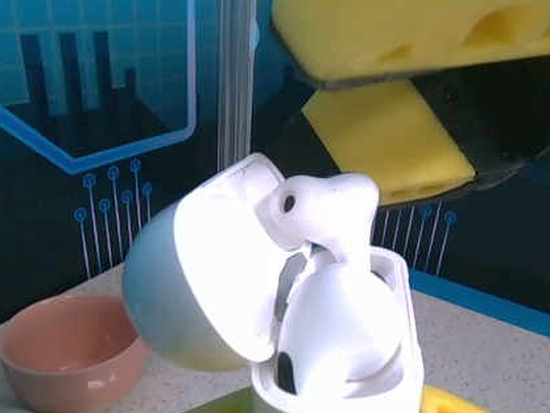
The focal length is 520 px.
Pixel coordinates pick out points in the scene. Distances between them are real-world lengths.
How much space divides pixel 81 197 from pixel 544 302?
616 millimetres

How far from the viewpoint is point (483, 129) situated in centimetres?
15.1

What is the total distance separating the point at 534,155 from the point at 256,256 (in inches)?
4.48

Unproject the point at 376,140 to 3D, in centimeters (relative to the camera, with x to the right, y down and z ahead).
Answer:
(2.9, -1.9, 14.7)

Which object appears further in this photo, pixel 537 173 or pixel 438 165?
pixel 537 173

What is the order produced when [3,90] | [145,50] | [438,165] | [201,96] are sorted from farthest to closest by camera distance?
[201,96], [145,50], [3,90], [438,165]

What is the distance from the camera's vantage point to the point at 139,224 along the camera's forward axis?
2.434ft

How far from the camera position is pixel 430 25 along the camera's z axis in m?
0.067

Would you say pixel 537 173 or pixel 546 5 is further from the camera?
pixel 537 173

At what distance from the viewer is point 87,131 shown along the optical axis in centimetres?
63.2

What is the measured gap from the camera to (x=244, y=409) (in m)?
0.080

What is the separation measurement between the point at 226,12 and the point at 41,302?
18.85 inches

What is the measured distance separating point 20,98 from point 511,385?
0.595 meters

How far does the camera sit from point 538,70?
13.4cm

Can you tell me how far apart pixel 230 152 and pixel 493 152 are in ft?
2.333

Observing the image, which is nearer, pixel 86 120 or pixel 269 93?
pixel 86 120

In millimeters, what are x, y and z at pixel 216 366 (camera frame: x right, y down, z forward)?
(-8, 22, 72)

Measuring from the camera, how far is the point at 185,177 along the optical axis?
0.800 meters

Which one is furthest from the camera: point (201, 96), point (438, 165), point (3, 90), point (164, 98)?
point (201, 96)

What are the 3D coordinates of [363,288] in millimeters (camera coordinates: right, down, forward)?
(12, 11, 66)

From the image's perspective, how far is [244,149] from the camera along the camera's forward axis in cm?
84.4

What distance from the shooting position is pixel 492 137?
0.151 meters

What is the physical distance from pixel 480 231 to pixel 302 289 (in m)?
0.673
